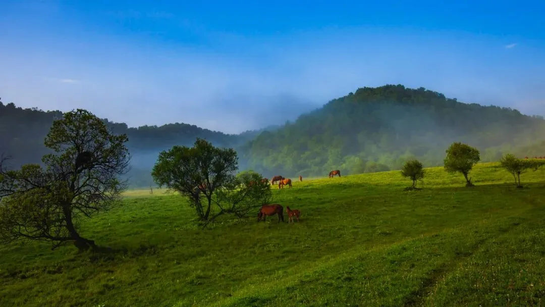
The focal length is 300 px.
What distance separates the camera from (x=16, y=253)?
2717 centimetres

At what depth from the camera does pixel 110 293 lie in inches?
744

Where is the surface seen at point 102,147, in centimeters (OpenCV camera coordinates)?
(-1581, -54, 2748)

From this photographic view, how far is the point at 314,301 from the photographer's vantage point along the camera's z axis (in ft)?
41.3

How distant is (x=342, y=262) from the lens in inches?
713

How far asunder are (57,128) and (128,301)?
1697cm

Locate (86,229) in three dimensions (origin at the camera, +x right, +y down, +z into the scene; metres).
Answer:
(-22.18, 9.03, 35.12)

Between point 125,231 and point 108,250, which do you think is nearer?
point 108,250

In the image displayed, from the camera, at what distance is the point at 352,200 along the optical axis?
4431cm

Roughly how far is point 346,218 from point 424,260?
17711 millimetres

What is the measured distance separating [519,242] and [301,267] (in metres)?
13.4

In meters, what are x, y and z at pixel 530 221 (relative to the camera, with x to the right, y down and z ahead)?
(21.51, 5.71, 24.66)

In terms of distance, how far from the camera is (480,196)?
4269cm

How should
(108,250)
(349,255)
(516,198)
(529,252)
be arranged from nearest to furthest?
1. (529,252)
2. (349,255)
3. (108,250)
4. (516,198)

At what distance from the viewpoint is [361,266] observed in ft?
55.2

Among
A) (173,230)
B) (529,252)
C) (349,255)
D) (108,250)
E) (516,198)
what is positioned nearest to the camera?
(529,252)

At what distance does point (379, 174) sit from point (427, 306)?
64492 mm

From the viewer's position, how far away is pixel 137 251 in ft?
87.1

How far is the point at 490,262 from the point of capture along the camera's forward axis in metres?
14.7

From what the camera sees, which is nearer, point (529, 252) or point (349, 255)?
point (529, 252)

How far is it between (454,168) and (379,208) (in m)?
23.6

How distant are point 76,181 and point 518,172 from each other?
61.1 m

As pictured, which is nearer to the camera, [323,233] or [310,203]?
[323,233]
